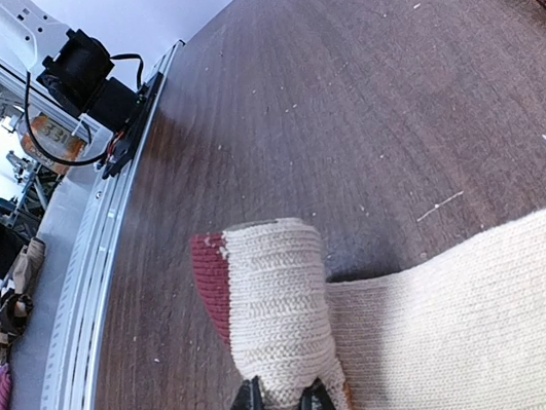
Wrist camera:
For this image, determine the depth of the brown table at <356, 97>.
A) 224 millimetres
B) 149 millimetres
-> B
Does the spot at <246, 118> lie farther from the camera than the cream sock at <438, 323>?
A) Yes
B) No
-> A
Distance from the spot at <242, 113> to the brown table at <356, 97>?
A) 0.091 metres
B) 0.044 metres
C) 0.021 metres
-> A
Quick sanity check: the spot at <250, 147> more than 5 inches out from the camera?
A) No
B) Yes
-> B
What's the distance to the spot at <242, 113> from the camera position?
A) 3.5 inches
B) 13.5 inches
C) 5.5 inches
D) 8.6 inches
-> D
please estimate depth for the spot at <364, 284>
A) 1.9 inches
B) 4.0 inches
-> B
